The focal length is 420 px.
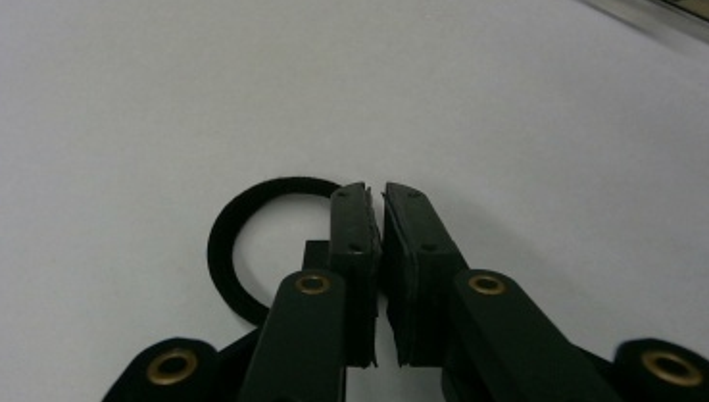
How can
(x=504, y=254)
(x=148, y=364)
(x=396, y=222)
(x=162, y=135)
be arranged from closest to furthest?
(x=148, y=364) → (x=396, y=222) → (x=504, y=254) → (x=162, y=135)

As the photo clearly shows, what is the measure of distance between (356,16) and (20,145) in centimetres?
14.0

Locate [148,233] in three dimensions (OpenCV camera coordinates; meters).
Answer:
(-0.065, 0.010, 0.129)

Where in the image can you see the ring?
[225, 249]

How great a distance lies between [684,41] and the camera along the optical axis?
130mm

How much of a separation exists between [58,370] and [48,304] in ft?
0.069

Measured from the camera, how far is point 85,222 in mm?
135

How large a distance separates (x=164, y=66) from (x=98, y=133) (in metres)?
0.037

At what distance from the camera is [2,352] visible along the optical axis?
0.119 meters

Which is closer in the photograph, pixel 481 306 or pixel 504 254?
pixel 481 306

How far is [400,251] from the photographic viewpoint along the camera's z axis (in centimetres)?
8.1

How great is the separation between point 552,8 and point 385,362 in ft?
0.426

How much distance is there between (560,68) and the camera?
133 mm

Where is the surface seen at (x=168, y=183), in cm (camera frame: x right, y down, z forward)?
(-6.2, -0.6, 13.7)

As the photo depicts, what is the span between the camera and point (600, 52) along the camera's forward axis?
0.436 ft

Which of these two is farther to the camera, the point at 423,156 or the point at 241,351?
the point at 423,156

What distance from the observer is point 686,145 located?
11.5 centimetres

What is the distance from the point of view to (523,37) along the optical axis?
0.140 metres
